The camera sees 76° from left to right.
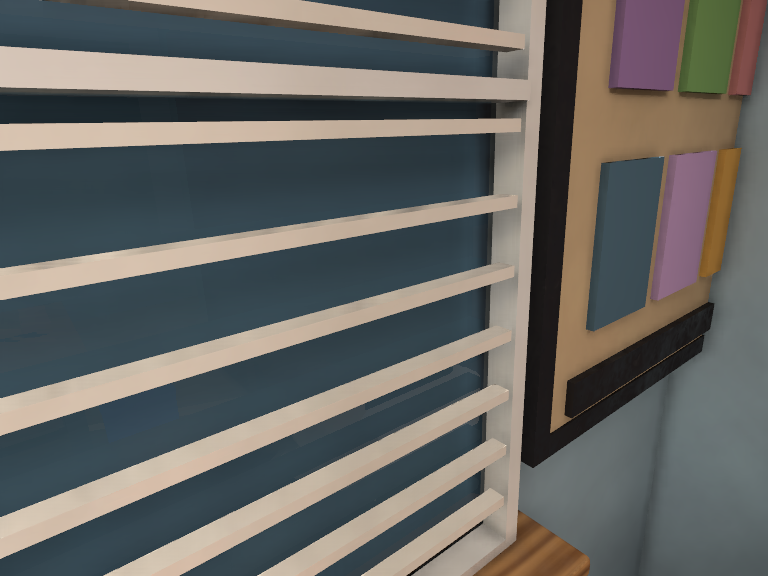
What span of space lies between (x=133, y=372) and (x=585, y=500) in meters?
1.15

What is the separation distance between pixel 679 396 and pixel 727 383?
0.431 ft

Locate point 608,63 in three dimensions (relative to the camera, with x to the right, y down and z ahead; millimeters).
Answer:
(343, -343, 749)

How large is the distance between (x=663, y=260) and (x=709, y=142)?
11.40 inches

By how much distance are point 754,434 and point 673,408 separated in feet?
0.62

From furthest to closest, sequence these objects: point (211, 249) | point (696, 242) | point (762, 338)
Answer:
1. point (762, 338)
2. point (696, 242)
3. point (211, 249)

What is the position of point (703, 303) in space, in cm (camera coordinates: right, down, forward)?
(80.0, 3.9, 122.9)

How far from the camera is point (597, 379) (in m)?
0.92

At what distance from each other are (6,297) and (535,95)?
608 millimetres

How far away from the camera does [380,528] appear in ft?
2.01

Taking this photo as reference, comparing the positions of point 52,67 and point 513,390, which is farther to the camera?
point 513,390

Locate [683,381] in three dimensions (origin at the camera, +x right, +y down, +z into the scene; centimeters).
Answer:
(81.6, 25.5, 133.6)

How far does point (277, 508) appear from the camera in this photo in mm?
508

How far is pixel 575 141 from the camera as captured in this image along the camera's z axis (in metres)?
0.74

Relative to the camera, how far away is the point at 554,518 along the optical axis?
1112 mm

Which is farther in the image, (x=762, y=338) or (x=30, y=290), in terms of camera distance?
(x=762, y=338)

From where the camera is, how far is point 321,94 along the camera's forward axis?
0.45 meters

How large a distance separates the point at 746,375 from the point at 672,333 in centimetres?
29.4

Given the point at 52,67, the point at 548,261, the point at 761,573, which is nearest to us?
the point at 52,67

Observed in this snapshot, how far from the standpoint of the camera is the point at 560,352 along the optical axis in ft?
2.77

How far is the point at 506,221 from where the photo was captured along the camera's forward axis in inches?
27.61

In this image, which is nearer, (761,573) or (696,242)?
(696,242)

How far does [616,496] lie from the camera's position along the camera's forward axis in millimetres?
1316
